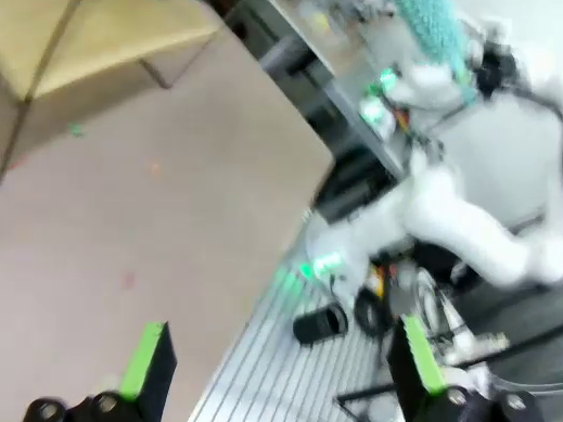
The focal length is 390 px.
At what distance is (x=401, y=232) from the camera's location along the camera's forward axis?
999 mm

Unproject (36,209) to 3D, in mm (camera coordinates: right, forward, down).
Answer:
(-314, 436, -5)

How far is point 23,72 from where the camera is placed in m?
0.307

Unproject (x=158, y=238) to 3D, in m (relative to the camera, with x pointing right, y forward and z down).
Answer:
(-0.185, 0.569, 0.040)

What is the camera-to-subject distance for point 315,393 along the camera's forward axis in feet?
2.716

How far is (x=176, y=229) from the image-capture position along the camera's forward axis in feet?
1.989

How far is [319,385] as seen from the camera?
0.857 m

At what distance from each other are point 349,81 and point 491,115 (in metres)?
1.825

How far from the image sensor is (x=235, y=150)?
0.840 metres

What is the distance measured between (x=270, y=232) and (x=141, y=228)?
0.298 meters

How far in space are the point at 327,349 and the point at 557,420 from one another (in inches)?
62.94

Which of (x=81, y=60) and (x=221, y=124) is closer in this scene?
(x=81, y=60)

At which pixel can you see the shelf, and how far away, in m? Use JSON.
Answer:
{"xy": [75, 25], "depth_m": 0.384}

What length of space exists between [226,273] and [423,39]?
0.520 meters

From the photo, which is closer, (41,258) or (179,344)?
(41,258)

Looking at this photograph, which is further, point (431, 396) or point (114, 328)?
point (114, 328)

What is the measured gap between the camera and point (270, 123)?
3.360 ft

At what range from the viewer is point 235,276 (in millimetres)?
652
